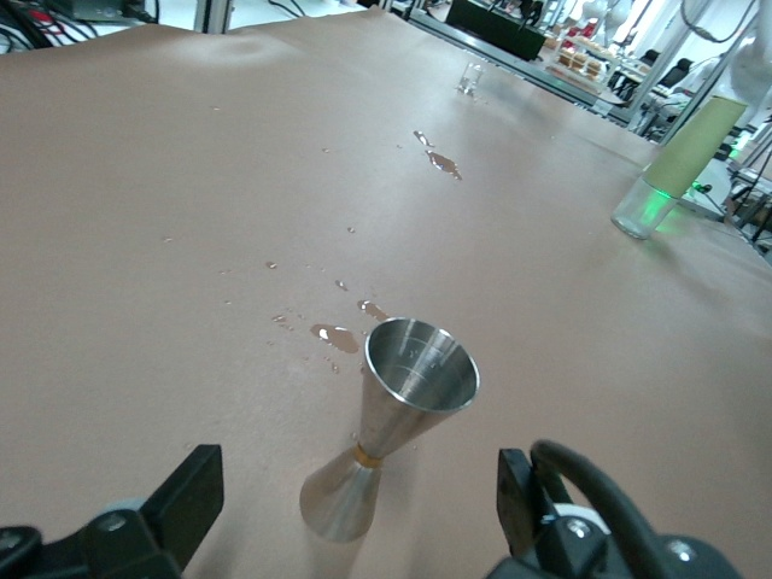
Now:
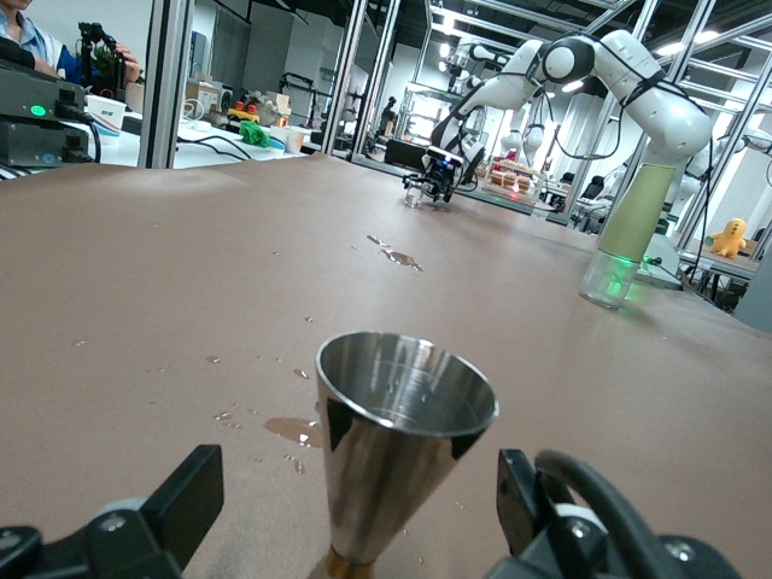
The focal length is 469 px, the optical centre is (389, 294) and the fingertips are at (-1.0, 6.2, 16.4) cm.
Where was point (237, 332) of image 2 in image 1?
[290, 238]
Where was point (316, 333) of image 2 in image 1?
[357, 245]
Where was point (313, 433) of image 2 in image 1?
[348, 340]
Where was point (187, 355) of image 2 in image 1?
[250, 259]
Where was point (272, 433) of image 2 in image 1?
[316, 337]
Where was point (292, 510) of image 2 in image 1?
[328, 401]
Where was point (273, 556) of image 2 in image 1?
[313, 432]
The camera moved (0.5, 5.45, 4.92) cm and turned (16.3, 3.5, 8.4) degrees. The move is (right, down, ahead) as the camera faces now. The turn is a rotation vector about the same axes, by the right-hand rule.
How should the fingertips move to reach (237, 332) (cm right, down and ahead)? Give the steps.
Same point in image 1: (290, 238)
Lens distortion: small
With the camera's turn undone = (290, 238) rotated by (-16.3, -3.5, -8.4) degrees = (261, 390)
Parallax in y = 390 - 332 = 58 px
Pixels from centre = 390 - 294 = 96 px
Depth = (focal length × move down - pixels from centre × move ahead) / parallax = (469 × 5.45 - 96 × 4.92) / 58 = (2556.05 - 472.32) / 58 = 2083.73 / 58 = 35.9 cm
Right of the camera = (x - centre x) × depth / focal length = (237 - 389) × 35.9 / 469 = -11.6 cm
Down from the camera = (y - centre y) × depth / focal length = (332 - 294) × 35.9 / 469 = 2.9 cm
Offset = (right, down, depth) - fingertips = (-11.6, 2.9, 35.9) - (-1.0, 6.2, 16.4) = (-10.6, -3.3, 19.5) cm
Between the fingers? no
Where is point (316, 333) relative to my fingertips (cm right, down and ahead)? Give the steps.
Same point in image 1: (357, 245)
Lens distortion: small
With the camera's turn undone = (357, 245) rotated by (-16.3, -3.5, -8.4) degrees = (330, 387)
Parallax in y = 387 - 333 = 54 px
Pixels from centre = 387 - 294 = 93 px
Depth = (focal length × move down - pixels from centre × move ahead) / parallax = (469 × 5.45 - 93 × 4.92) / 54 = (2556.05 - 457.56) / 54 = 2098.49 / 54 = 38.9 cm
Right of the camera = (x - centre x) × depth / focal length = (316 - 389) × 38.9 / 469 = -6.1 cm
Down from the camera = (y - centre y) × depth / focal length = (333 - 294) × 38.9 / 469 = 3.2 cm
Offset = (right, down, depth) - fingertips = (-6.1, 3.2, 38.9) - (-1.0, 6.2, 16.4) = (-5.1, -3.0, 22.5) cm
Between the fingers? no
